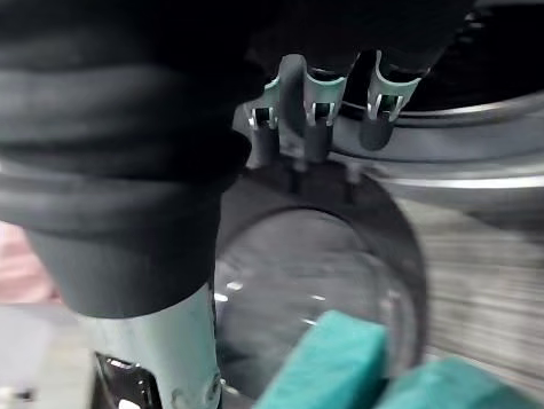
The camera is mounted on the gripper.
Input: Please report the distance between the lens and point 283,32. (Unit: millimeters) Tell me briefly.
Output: Seen from the camera, point 283,32 lies at a depth of 69 mm.
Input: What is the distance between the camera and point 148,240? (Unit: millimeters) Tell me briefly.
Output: The distance between the lens and point 148,240 is 64 mm.
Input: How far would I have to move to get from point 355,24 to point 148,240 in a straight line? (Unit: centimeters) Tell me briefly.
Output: distance from point 355,24 to point 148,240 is roughly 5.7 cm
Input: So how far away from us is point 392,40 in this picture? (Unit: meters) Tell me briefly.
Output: In camera coordinates, point 392,40 has a depth of 0.069 m.
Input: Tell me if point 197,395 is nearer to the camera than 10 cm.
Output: yes
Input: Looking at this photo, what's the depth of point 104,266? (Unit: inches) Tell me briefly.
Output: Looking through the camera, point 104,266 is about 2.7 in away.
